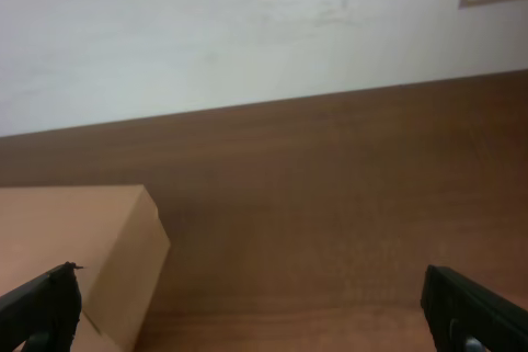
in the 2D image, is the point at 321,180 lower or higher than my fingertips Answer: Higher.
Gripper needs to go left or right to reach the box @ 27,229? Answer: Left.
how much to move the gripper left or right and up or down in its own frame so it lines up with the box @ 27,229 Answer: Left by 0.218m / down by 0.135m.
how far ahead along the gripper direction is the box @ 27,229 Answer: About 0.203m.
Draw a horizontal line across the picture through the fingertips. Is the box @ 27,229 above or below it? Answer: Above.
